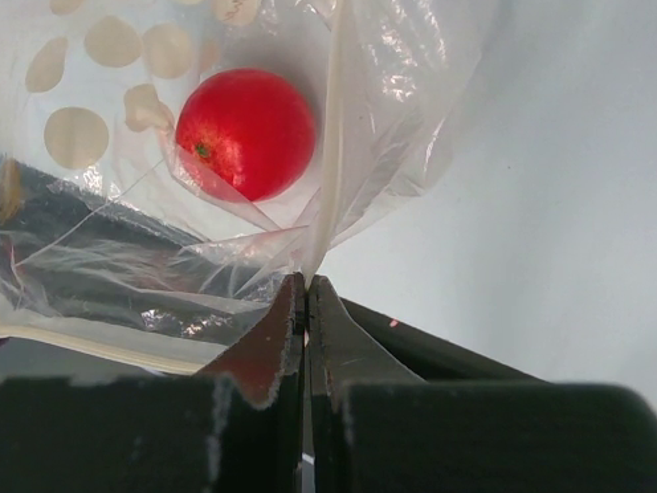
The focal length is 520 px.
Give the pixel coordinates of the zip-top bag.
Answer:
(121, 235)

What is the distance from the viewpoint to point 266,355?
0.291 feet

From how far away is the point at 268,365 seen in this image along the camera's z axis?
0.085m

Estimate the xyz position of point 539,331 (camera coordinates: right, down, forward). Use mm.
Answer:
(127, 50, 315)

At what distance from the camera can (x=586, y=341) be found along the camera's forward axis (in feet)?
0.998

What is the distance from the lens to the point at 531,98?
0.857 feet

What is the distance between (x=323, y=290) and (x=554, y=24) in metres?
0.195

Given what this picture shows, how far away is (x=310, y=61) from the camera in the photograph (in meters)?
0.315

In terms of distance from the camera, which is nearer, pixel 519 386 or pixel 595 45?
pixel 519 386

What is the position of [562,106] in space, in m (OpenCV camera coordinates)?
(0.117, -0.070, 0.257)

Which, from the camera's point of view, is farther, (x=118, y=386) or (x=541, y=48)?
(x=541, y=48)

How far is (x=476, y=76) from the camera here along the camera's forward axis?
26.8cm

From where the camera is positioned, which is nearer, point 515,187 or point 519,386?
point 519,386

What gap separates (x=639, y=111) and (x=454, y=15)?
101 mm

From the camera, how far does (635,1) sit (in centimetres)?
22.6

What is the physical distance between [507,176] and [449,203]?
0.037 meters

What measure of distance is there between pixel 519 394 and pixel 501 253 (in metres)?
0.285

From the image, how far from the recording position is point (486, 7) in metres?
0.252
